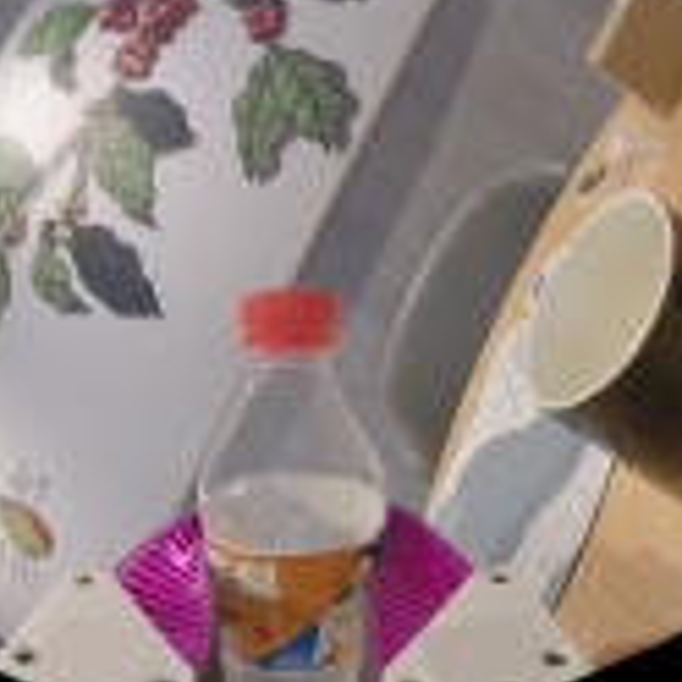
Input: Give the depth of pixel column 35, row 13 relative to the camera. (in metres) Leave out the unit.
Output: 1.03
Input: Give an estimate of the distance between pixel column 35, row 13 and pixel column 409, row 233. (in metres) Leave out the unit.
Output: 1.39
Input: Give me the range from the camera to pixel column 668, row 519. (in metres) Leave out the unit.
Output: 0.17
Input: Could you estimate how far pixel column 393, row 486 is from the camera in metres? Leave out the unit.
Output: 1.33
